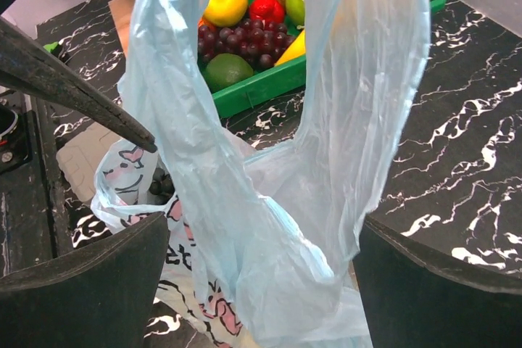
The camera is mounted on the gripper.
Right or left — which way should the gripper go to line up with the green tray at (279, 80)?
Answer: right
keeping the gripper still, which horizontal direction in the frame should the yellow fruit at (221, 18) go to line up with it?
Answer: right
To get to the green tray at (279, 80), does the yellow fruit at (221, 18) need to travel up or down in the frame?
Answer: down
